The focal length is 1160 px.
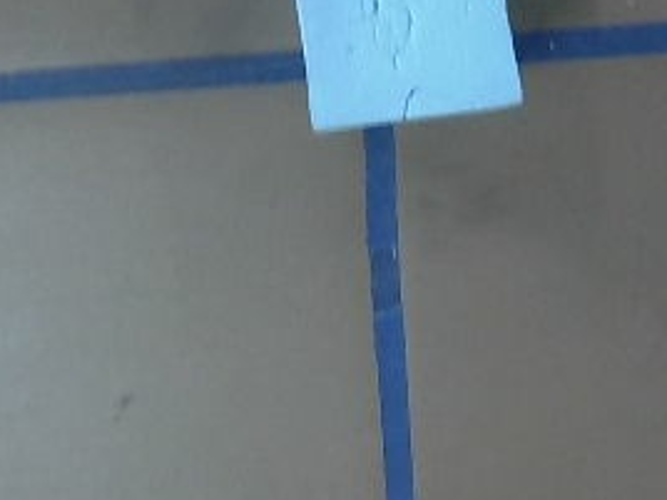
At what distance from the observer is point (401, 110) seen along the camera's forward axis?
319mm

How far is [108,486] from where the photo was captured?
1.343 ft

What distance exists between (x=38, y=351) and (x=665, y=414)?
0.714 feet

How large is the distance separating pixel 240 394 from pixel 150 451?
39 millimetres

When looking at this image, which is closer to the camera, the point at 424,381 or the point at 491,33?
the point at 491,33

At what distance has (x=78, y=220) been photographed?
1.274ft

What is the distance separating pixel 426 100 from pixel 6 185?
0.495 ft

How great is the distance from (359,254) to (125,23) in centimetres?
10.6

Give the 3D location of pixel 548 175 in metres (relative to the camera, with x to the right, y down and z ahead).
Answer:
(0.071, -0.025, 0.381)

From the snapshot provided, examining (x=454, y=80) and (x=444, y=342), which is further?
(x=444, y=342)

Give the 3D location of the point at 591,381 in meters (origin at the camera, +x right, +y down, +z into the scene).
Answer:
(0.089, 0.045, 0.396)

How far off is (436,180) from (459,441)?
93 mm

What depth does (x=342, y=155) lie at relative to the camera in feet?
1.251

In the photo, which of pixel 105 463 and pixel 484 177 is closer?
pixel 484 177

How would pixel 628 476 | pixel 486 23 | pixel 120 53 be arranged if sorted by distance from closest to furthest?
pixel 486 23 < pixel 120 53 < pixel 628 476

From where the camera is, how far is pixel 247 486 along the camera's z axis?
40.8 cm

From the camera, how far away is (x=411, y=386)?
0.398m

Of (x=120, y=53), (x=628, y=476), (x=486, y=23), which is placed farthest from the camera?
(x=628, y=476)

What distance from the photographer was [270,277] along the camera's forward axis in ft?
1.283

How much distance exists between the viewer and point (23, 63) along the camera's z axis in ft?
1.237

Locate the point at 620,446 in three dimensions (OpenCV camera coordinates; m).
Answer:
(0.100, 0.069, 0.401)

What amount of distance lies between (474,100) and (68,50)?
0.138 meters

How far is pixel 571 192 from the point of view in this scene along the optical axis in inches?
15.03
